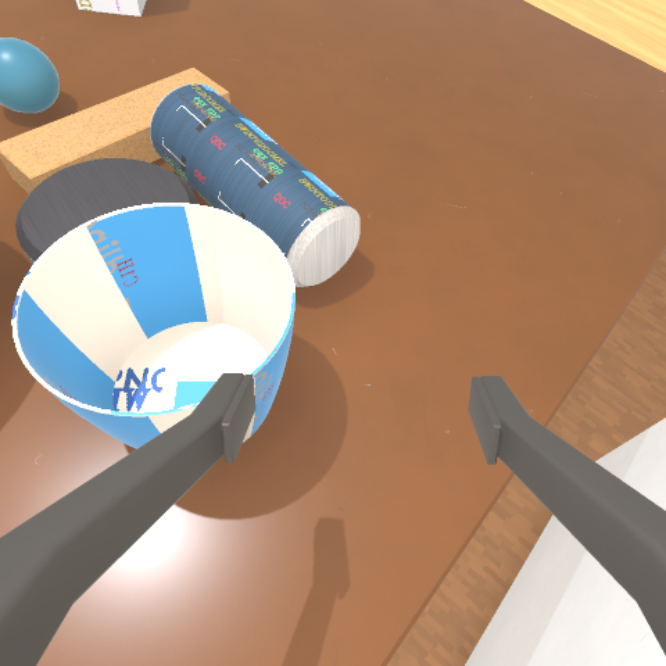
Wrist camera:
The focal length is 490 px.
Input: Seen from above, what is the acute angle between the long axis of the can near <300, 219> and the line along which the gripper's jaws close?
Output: about 46 deg
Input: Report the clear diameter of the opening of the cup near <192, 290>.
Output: about 9.2 cm
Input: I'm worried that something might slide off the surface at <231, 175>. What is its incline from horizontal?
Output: about 43 deg
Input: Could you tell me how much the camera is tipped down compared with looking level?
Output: about 57 deg
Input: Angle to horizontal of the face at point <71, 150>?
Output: about 1 deg
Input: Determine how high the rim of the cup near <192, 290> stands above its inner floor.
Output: about 7.2 cm
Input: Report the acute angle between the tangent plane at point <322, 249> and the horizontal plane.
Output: about 90 deg
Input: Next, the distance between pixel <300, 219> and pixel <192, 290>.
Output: about 6.3 cm
